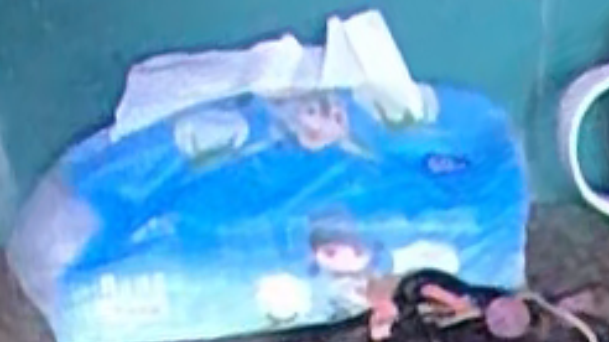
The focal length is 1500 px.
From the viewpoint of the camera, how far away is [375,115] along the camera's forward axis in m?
0.573

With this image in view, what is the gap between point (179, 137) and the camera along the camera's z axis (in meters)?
0.558

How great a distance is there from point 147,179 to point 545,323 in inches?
6.20

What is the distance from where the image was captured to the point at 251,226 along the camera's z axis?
0.570 meters

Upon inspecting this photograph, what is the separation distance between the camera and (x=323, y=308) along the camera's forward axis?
1.839 ft

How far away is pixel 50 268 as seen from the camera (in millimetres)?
573

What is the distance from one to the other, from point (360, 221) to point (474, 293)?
0.166ft

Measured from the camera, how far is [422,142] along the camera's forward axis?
581 mm

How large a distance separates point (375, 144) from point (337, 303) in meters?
0.062

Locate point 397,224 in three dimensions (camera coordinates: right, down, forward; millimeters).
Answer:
(35, 20, 575)

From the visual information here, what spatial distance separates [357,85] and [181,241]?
91 mm

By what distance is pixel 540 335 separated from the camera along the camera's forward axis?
56.3cm

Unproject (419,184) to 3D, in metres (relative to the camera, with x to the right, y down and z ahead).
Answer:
(0.044, 0.005, 0.579)

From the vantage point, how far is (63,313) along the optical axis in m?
0.558

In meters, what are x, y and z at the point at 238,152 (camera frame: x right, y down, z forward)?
(-0.025, -0.007, 0.562)

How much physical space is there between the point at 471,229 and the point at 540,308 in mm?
39

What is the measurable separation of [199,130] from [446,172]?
0.318 ft

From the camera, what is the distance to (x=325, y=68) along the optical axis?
57.2cm
